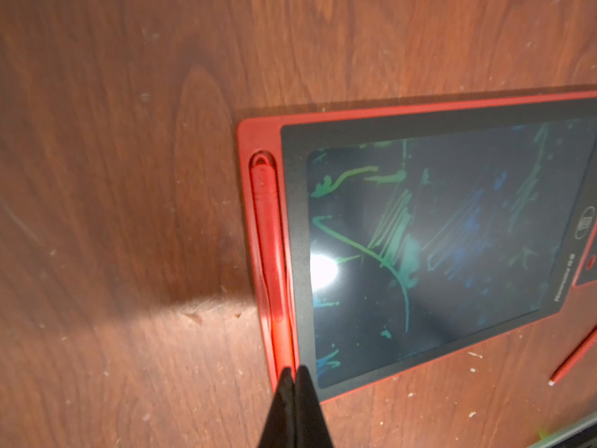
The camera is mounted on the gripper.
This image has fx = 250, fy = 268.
the red stylus located at (269, 252) depth value (cm) = 10
range the surface at (303, 32) to the red stylus located at (269, 252) (cm) = 7
distance from the surface at (301, 369) to the surface at (381, 358) (cm) = 8
camera proximity the surface at (456, 358) vs the surface at (356, 212) = surface at (356, 212)
the surface at (192, 151) z-depth (cm) = 9
depth reading for the surface at (381, 358) (cm) = 14
